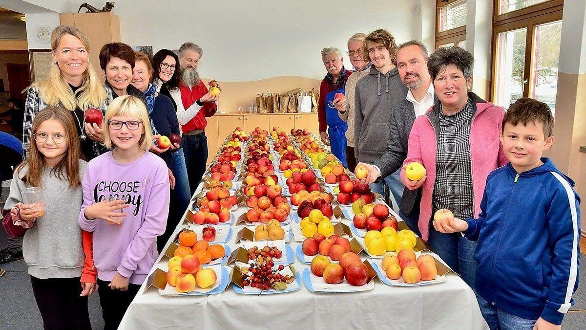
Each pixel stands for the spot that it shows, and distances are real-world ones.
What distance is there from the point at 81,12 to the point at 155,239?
253 inches

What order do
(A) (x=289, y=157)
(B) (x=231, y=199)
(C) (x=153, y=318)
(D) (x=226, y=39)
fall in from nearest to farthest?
(C) (x=153, y=318) < (B) (x=231, y=199) < (A) (x=289, y=157) < (D) (x=226, y=39)

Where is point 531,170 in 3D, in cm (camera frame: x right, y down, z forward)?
(80, 2, 148)

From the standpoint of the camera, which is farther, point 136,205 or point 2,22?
point 2,22

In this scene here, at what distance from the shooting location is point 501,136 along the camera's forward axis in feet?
5.10

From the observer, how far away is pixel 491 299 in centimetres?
160

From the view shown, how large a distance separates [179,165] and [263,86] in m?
4.48

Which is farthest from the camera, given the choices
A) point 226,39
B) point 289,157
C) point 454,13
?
point 226,39

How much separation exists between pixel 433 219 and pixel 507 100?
364 cm

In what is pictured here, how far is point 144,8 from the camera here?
723cm

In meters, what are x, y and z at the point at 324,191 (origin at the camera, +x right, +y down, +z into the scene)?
(0.18, 0.15, 2.46)

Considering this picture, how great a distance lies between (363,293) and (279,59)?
6.52 metres

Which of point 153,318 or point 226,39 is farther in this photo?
point 226,39

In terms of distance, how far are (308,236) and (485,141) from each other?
33.6 inches

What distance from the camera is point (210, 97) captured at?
3.34m

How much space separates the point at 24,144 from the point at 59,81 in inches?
13.3

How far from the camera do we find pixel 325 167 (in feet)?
9.57

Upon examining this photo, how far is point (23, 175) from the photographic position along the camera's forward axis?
70.2 inches

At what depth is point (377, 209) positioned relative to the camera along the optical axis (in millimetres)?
1935

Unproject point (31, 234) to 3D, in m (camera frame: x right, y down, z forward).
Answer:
(-1.07, 0.28, 1.79)

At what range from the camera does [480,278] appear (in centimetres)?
164

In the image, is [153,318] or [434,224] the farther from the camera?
[434,224]

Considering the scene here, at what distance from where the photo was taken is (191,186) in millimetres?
4426
